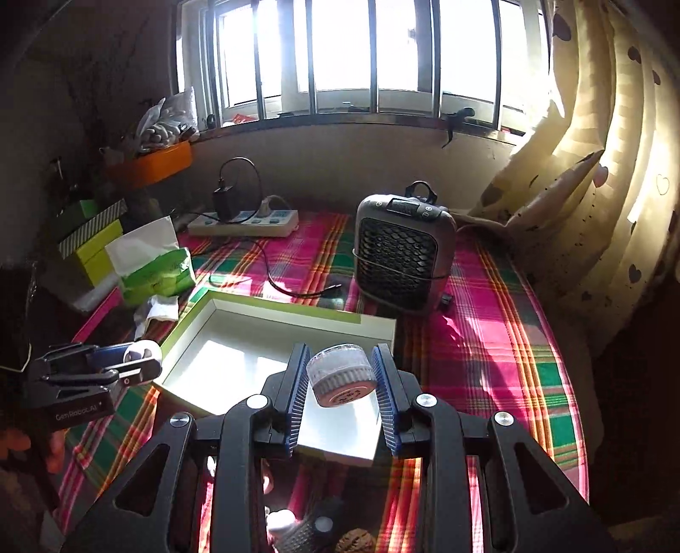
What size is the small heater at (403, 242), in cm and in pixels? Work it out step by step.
Real size ≈ 14.8 cm
Endpoints: (399, 310), (408, 186)
Size in the image = √((408 − 399)² + (310 − 186)²) = 124 px
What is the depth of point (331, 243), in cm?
45.9
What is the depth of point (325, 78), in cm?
50.9
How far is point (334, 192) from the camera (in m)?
0.58
